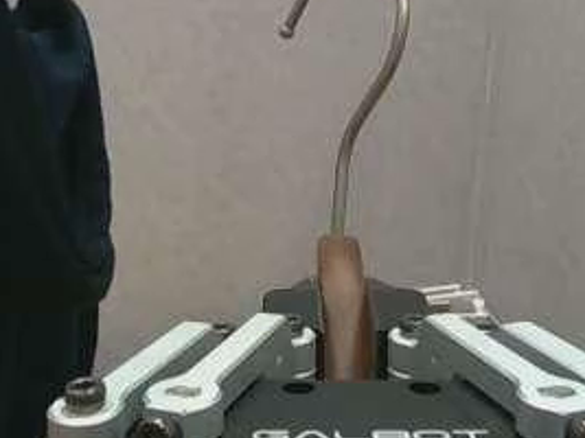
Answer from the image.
Estimate the camera's range to pixel column 171, row 147.
A. 0.951 m
B. 0.280 m
C. 1.752 m
D. 0.516 m
A. 0.951 m
Depth to pixel column 498, row 88, please.
A. 1.110 m
B. 0.747 m
A. 1.110 m
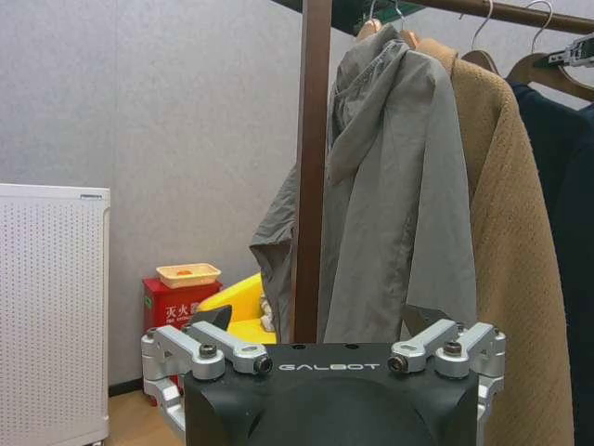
Estimate the camera's range to pixel column 436, row 130.
A. 0.414 m
B. 0.222 m
A. 0.414 m
Depth to pixel column 558, row 203, please.
A. 0.461 m
B. 0.802 m
A. 0.461 m
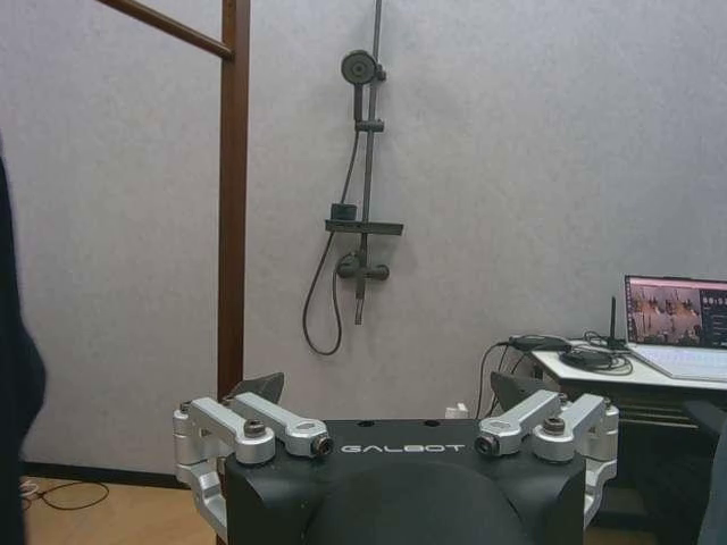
Estimate the camera's range to pixel column 676, row 39.
A. 2.741 m
B. 5.419 m
C. 1.386 m
D. 10.713 m
C. 1.386 m
Depth to pixel column 235, row 315, please.
A. 0.804 m
B. 0.558 m
C. 0.268 m
D. 0.387 m
A. 0.804 m
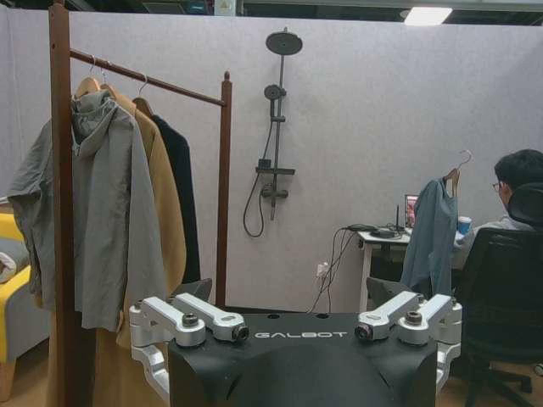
Estimate the camera's range to pixel column 82, row 117.
A. 3.711 m
B. 0.839 m
C. 2.260 m
D. 1.377 m
B. 0.839 m
Depth to pixel column 215, row 139, please.
A. 2.140 m
B. 7.710 m
C. 4.062 m
A. 2.140 m
